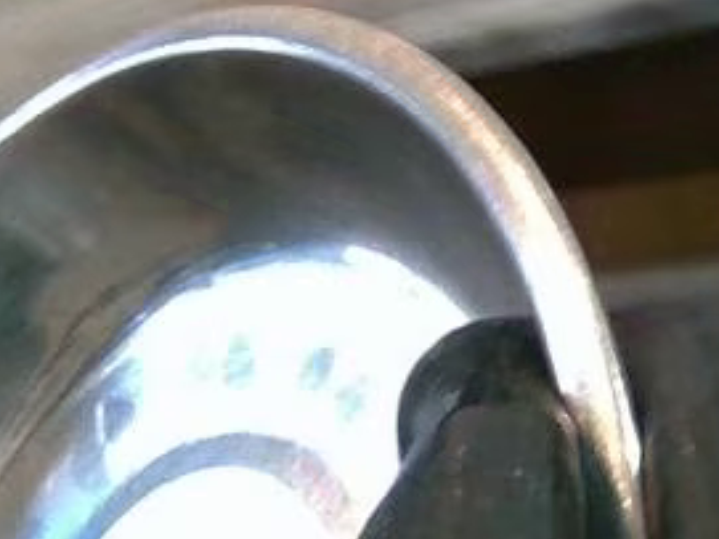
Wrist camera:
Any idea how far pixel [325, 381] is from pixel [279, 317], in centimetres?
1.2
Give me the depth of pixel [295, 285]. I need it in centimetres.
15.4
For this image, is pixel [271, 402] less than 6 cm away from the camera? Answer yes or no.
no
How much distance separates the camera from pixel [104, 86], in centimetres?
14.3
